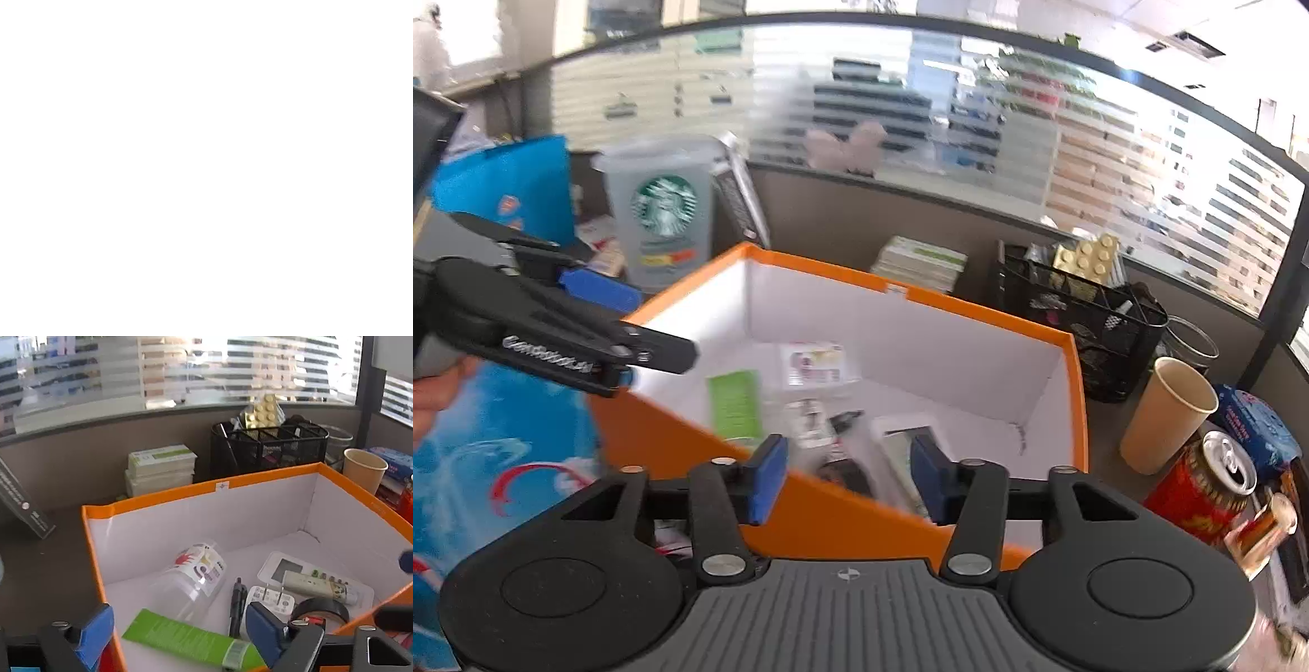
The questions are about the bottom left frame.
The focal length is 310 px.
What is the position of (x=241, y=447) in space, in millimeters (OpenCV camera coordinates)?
(52, -83, 443)

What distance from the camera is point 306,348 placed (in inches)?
20.06

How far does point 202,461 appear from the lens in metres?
0.517

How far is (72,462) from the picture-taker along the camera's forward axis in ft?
1.396

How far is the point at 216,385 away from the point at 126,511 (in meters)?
0.296

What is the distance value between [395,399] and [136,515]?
24.23 inches

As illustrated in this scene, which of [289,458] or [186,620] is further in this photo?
[289,458]

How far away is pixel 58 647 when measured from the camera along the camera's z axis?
2.84 inches

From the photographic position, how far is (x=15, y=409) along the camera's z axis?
0.357m

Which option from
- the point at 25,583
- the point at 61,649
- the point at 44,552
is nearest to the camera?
the point at 61,649

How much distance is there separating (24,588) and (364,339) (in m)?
0.772

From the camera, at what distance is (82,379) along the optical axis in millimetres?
383

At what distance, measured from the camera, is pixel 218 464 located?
47.8 centimetres

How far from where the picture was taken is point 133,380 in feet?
1.369

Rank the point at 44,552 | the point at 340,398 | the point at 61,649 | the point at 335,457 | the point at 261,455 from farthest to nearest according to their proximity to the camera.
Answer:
the point at 340,398 → the point at 335,457 → the point at 261,455 → the point at 44,552 → the point at 61,649

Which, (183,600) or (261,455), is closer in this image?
(183,600)

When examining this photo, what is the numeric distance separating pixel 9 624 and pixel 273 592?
0.878 ft

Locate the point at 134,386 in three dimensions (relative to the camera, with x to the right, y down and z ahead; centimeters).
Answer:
(-10.2, -17.6, 42.2)

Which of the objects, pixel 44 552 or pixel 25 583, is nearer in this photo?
pixel 25 583

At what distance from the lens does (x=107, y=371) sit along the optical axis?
39.5cm

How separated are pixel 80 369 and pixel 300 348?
0.385m

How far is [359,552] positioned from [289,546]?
0.092 m

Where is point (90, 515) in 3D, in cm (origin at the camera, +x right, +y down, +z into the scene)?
(-10.4, 0.9, 26.4)
